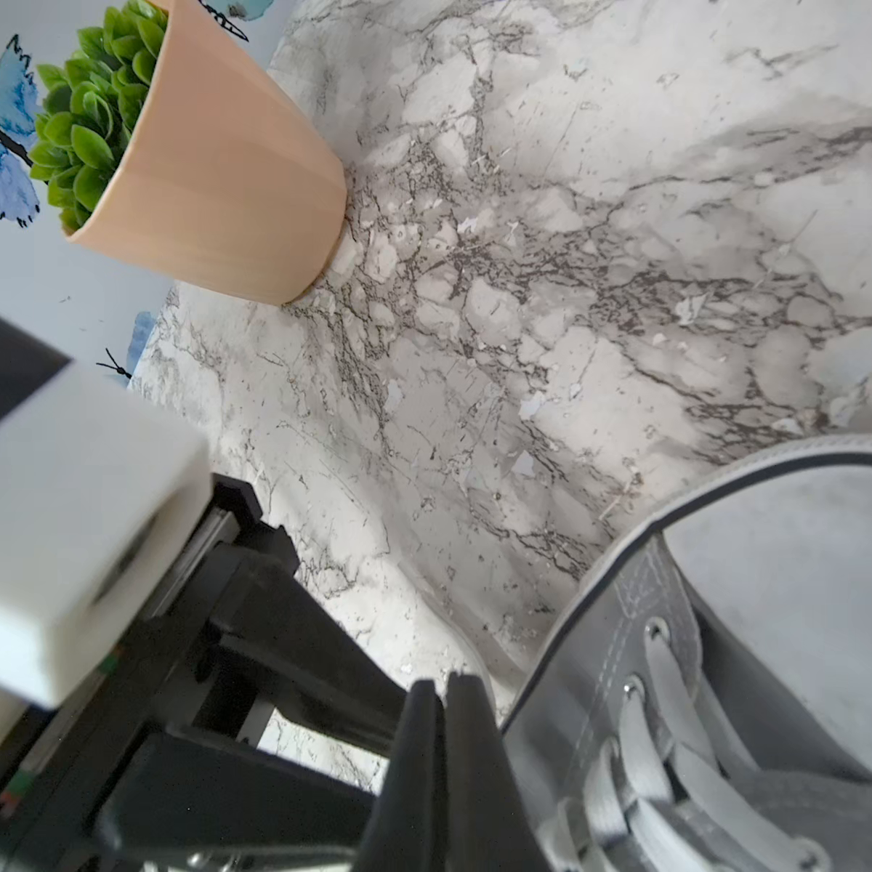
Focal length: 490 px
Lining up with the green plant seen at <97, 86> — what's the left/right and up/down move for the gripper?
A) left: 7 inches / down: 5 inches
B) right: 7 inches / up: 5 inches
C) right: 7 inches / down: 5 inches
D) left: 7 inches / up: 5 inches
D
Is the sneaker seen at <809, 688> less than 5 inches from the gripper's fingertips?
A) No
B) Yes
B
how much further does the gripper need to advance to be level with the green plant seen at <97, 86>
A) 9 inches
B) 14 inches
C) 30 inches
D) 20 inches
A
